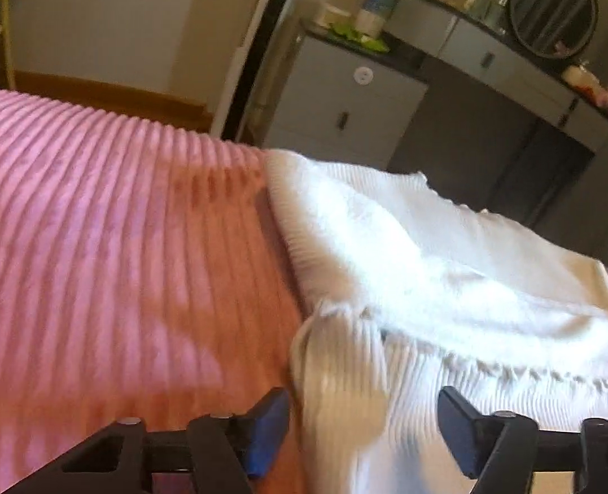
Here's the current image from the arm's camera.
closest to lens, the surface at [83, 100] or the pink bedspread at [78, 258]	pink bedspread at [78, 258]
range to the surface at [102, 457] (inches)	3.1
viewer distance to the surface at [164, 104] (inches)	62.7
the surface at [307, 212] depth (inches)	9.2
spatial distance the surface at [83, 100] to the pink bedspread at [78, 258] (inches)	64.0
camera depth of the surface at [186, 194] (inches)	11.2
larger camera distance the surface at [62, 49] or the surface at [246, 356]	surface at [62, 49]
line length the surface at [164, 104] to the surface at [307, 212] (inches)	62.3
